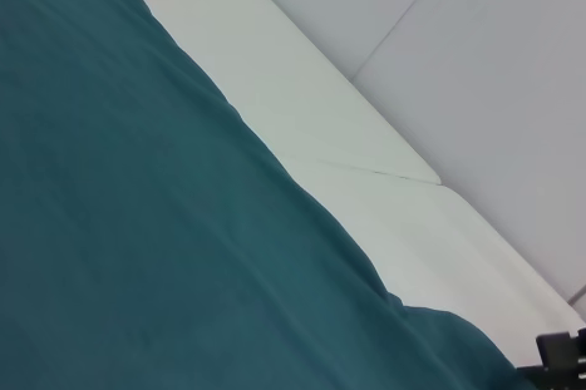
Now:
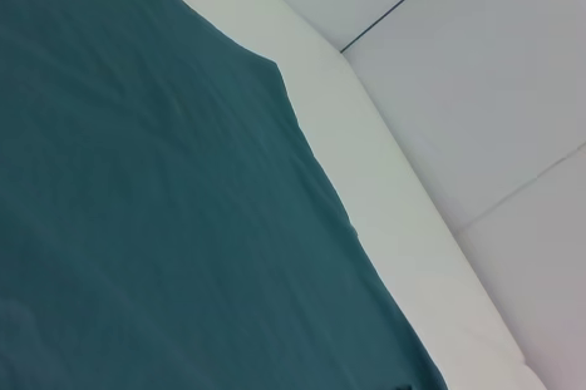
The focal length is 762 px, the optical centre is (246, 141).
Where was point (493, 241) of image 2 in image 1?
[388, 75]
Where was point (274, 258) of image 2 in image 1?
[141, 167]
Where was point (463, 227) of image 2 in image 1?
[358, 70]
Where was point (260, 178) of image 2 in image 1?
[112, 85]
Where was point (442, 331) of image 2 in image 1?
[348, 181]
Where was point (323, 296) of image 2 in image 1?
[206, 189]
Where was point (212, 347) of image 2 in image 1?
[73, 289]
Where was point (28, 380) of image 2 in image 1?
out of view
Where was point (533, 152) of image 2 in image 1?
out of view
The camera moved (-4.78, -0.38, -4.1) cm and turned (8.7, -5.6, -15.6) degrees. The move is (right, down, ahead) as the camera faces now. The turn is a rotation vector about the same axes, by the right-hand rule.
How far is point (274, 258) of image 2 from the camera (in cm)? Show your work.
Same point in image 1: (141, 167)
Lens distortion: small
Corrected for the turn = (141, 167) rotated by (-8.7, 5.6, 15.6) degrees = (196, 263)
Shift in x = 196 − 274 = -78 px
Pixels from centre = 196 − 246 = -50 px
Depth = (focal length × move right − pixels from centre × move ahead) ÷ shift = (762 × (-4.78) − (-50) × (-4.1)) ÷ (-78) = (-3642.36 − 205) ÷ (-78) = -3847.36 ÷ (-78) = 49.3 cm
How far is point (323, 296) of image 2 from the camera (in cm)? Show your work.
Same point in image 1: (206, 189)
Lens distortion: small
Corrected for the turn = (206, 189) rotated by (-8.7, 5.6, 15.6) degrees = (252, 303)
Shift in x = 252 − 323 = -71 px
Pixels from centre = 252 − 246 = 6 px
Depth = (focal length × move right − pixels from centre × move ahead) ÷ shift = (762 × (-4.78) − 6 × (-4.1)) ÷ (-71) = (-3642.36 − (-24.6)) ÷ (-71) = -3617.76 ÷ (-71) = 51.0 cm
